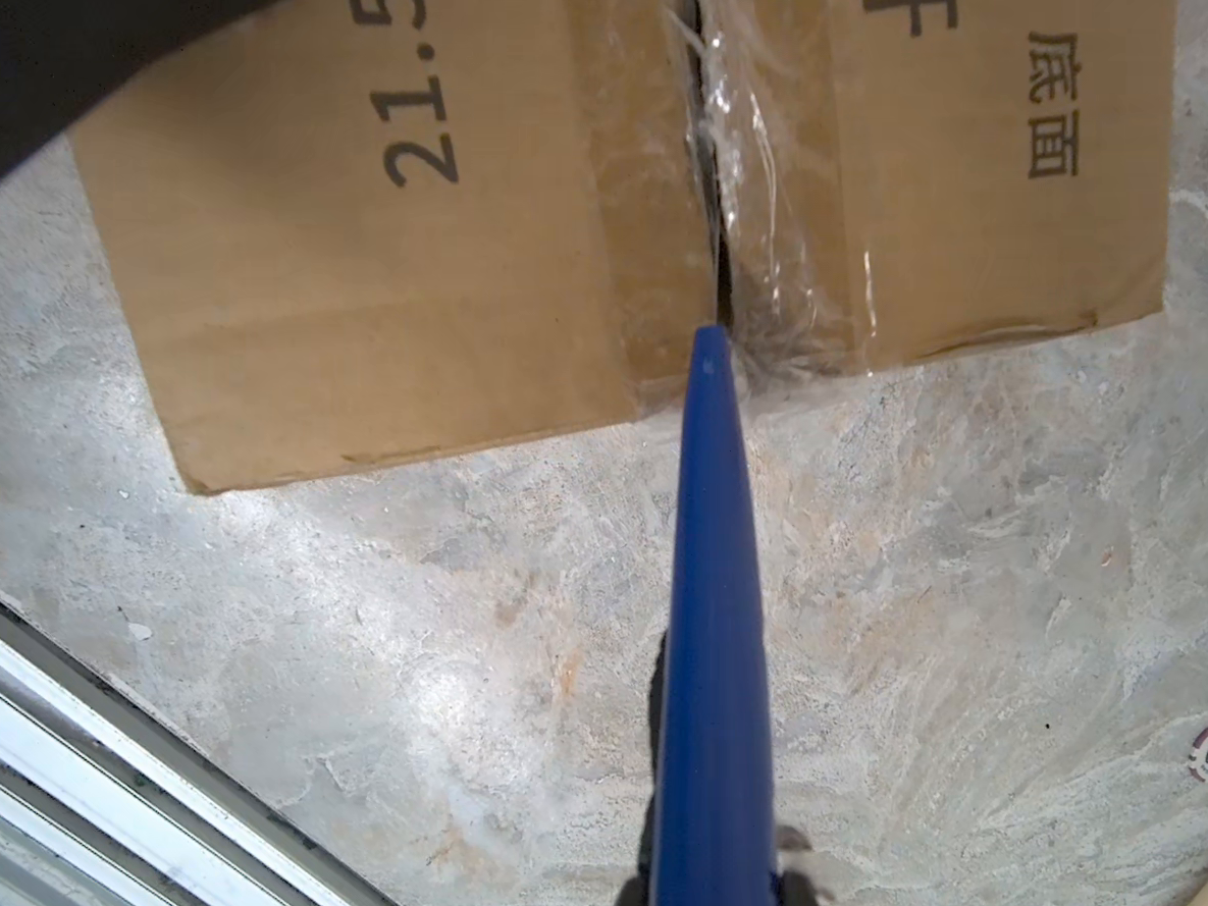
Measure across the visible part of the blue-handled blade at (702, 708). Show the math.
Physical size ≈ 1.2 cm
Endpoints: (664, 708), (767, 708)
Size in the image = 767 - 664 = 103 px
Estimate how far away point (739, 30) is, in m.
0.126
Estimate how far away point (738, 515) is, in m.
0.095
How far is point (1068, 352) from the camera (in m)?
0.367
